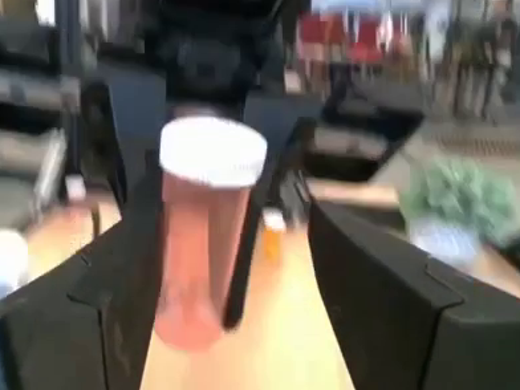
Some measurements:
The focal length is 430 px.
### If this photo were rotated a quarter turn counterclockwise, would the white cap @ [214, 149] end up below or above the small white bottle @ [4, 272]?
above

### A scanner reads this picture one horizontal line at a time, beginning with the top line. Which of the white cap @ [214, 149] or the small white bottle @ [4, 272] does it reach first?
the white cap

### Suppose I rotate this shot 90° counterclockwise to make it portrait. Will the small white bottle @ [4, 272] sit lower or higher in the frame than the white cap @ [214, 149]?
lower

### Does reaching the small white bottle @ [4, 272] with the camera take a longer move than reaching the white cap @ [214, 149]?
yes

